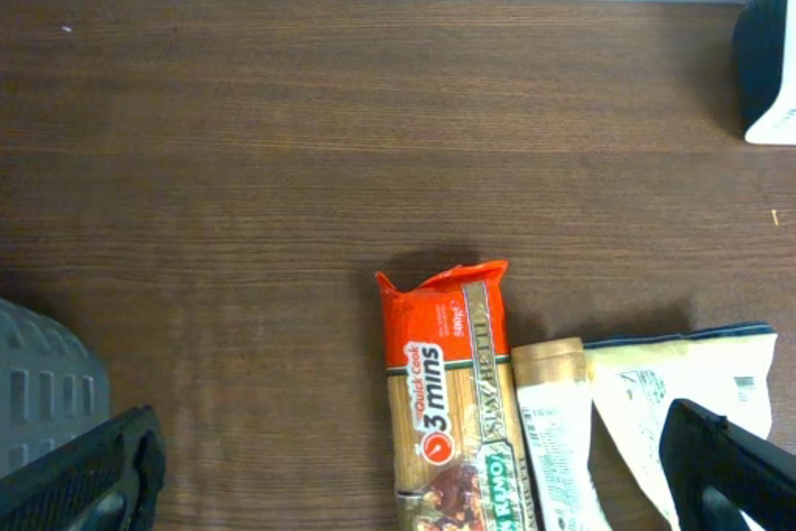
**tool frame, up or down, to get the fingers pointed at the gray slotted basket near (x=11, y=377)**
Down

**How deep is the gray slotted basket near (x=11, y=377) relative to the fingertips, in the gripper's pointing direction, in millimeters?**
112 millimeters

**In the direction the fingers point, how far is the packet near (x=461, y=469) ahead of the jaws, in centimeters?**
15.0 centimeters

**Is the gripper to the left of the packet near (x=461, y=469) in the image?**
Yes

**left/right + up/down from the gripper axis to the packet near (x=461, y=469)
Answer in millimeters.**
29 millimeters right and 186 millimeters down

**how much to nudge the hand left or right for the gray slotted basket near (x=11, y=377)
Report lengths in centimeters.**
18.8 centimeters left

